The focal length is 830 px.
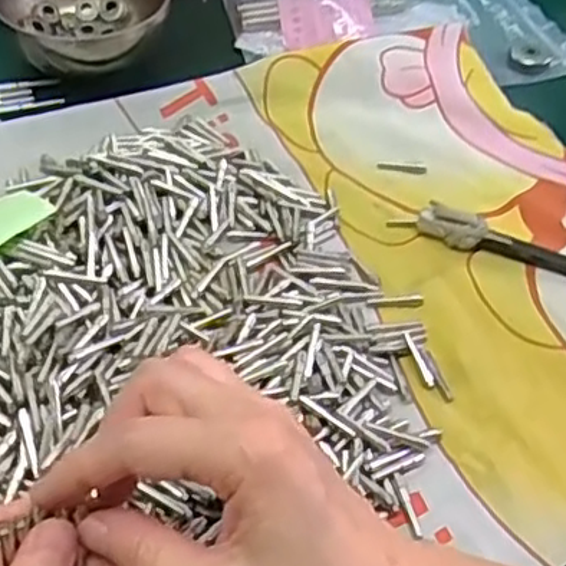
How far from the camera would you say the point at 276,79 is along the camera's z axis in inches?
20.75

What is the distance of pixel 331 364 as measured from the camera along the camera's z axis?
379 millimetres

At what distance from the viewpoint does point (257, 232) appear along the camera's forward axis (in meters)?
0.45

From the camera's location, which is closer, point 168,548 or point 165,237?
point 168,548

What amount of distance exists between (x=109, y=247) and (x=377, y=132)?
0.19 metres

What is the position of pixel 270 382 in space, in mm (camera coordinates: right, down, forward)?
(-5, 44, 365)

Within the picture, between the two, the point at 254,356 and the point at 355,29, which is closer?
the point at 254,356

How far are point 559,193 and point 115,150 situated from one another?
0.25 meters

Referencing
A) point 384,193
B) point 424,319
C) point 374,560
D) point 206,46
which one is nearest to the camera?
point 374,560

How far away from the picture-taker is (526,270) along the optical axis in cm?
43.8

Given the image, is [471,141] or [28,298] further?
[471,141]

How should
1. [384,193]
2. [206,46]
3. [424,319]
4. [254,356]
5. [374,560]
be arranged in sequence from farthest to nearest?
[206,46]
[384,193]
[424,319]
[254,356]
[374,560]

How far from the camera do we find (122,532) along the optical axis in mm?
249

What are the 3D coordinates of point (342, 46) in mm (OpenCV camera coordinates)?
(38, -150, 538)

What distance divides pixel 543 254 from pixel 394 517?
179mm

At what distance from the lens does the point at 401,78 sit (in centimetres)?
53.2

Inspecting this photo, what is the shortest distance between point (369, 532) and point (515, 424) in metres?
0.15

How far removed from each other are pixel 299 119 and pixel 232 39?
0.10m

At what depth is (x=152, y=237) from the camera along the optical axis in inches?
17.07

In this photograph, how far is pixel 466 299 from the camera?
16.45 inches

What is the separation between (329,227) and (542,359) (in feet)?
0.43

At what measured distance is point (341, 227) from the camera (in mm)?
456

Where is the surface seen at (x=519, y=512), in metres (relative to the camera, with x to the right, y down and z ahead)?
(0.098, 0.095, 0.337)
